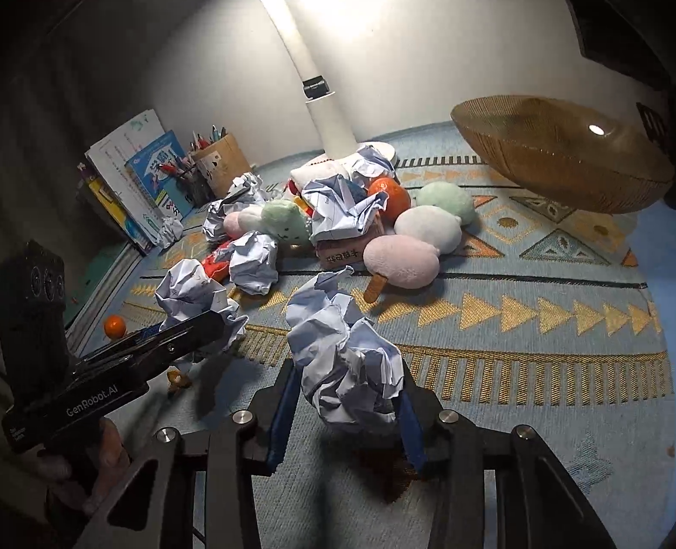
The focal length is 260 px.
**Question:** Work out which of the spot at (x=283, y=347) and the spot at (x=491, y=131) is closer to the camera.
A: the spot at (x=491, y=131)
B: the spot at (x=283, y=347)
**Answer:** B

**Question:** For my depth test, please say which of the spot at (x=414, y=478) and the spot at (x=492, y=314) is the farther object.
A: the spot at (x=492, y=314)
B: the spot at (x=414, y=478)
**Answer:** A

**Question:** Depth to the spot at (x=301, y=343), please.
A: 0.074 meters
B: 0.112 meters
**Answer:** B

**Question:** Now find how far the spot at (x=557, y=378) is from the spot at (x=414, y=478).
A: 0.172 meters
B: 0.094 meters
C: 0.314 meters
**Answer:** B

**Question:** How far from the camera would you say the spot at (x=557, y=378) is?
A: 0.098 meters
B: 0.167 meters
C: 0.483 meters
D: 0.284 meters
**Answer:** A

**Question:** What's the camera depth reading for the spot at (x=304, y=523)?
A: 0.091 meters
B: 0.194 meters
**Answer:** A

